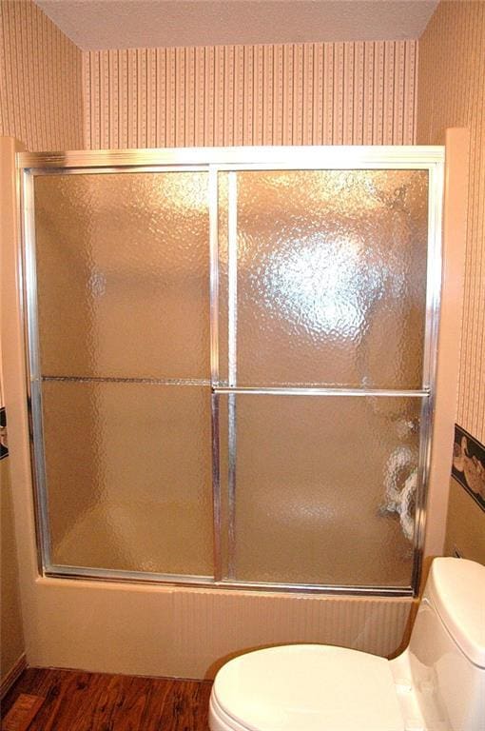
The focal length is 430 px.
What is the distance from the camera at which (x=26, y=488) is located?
155 centimetres

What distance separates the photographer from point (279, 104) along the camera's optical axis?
1971 millimetres

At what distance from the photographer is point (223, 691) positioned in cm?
102

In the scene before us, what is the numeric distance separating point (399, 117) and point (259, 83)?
662 millimetres

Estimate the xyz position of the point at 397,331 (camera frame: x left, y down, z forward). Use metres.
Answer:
(-0.53, -0.12, 1.46)

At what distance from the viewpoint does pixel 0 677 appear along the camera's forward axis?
1.45m

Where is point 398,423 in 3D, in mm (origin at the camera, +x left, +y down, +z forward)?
(-549, 202, 1498)

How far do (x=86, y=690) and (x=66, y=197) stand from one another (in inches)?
68.6

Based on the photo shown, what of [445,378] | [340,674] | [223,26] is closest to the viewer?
[340,674]

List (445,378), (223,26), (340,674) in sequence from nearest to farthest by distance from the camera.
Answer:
(340,674)
(445,378)
(223,26)

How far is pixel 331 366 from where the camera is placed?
1.48 meters

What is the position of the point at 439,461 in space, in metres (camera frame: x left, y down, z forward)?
(-0.67, 0.32, 1.44)

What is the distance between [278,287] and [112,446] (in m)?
0.85

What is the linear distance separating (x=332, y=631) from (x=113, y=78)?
8.36 feet

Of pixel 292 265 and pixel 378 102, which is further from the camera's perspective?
pixel 378 102

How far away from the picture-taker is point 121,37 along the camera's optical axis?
6.22 ft

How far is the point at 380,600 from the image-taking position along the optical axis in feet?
5.02

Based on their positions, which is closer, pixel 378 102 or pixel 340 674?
pixel 340 674

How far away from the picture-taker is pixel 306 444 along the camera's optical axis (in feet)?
5.05

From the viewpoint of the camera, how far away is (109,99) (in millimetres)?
2047

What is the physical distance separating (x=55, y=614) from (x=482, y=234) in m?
1.95

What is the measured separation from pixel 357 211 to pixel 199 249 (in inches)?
21.4

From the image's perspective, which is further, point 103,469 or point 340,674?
point 103,469
